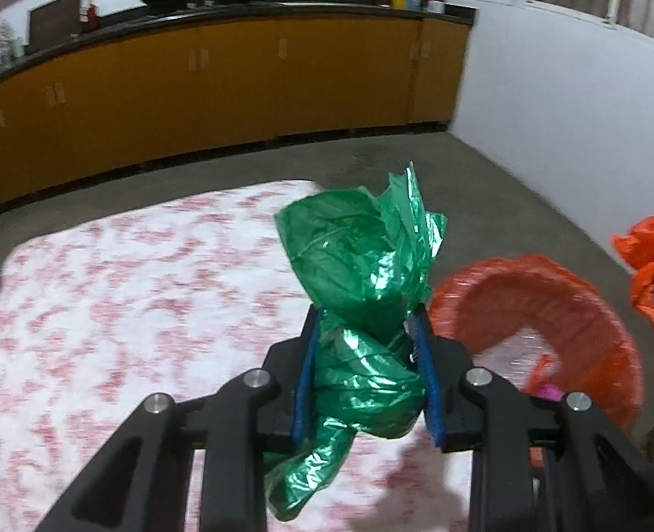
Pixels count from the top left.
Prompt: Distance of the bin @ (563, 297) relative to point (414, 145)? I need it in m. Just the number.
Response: 1.635

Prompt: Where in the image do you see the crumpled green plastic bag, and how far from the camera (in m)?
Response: (365, 269), 0.091 m

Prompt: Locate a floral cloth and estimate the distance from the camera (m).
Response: (123, 313), 0.341 m

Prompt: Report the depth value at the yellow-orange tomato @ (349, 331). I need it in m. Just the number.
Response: not in the image

